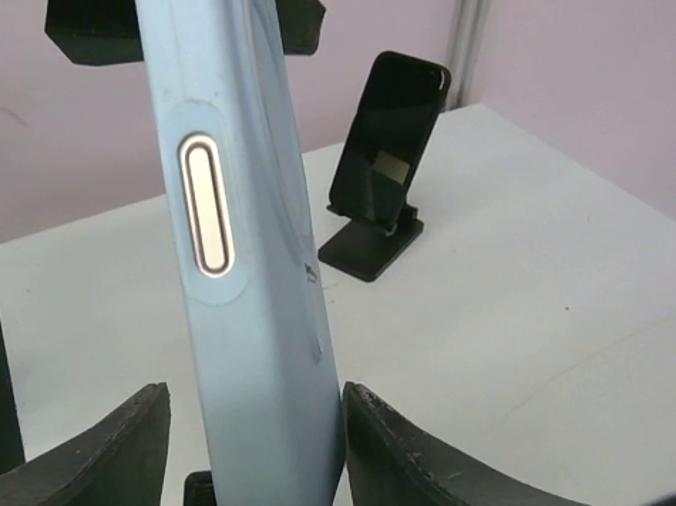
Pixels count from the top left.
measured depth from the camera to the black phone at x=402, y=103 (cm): 50
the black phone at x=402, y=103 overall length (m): 0.15
